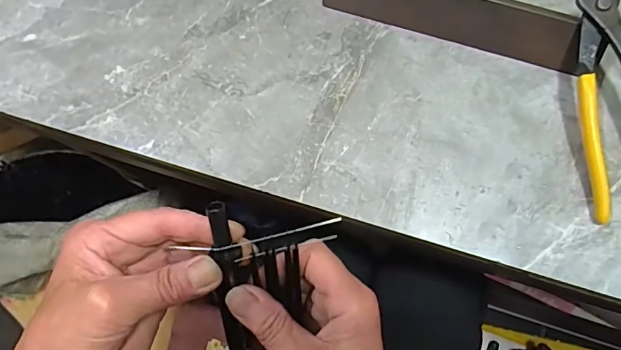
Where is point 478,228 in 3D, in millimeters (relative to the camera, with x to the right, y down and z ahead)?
(120, 38, 321)

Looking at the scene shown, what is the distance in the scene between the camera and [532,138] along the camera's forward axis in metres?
0.337

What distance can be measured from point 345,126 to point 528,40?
15.8 cm

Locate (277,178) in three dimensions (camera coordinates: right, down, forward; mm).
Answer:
(-23, 3, 345)

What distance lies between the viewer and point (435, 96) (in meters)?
0.351

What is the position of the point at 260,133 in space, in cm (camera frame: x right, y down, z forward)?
(-3.6, -3.1, 35.5)

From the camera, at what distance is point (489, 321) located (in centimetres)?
108.4

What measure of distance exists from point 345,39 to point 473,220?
17.2cm

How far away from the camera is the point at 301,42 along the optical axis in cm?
37.1

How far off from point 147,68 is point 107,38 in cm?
4.3

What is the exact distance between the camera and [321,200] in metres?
0.337

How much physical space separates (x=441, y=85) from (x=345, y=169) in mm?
100

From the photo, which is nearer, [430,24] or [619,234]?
[619,234]

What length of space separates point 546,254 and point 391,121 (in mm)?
146

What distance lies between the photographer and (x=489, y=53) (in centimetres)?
35.7

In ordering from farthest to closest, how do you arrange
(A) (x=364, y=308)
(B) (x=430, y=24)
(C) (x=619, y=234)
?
(B) (x=430, y=24)
(C) (x=619, y=234)
(A) (x=364, y=308)

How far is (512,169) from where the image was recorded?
1.090ft

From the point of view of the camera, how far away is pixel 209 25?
0.383m

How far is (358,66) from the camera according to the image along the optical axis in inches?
14.28

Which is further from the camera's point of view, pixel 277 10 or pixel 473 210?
pixel 277 10

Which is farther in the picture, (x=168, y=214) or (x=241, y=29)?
(x=241, y=29)

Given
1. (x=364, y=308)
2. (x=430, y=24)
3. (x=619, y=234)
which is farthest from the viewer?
(x=430, y=24)

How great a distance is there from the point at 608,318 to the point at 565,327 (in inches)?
3.61
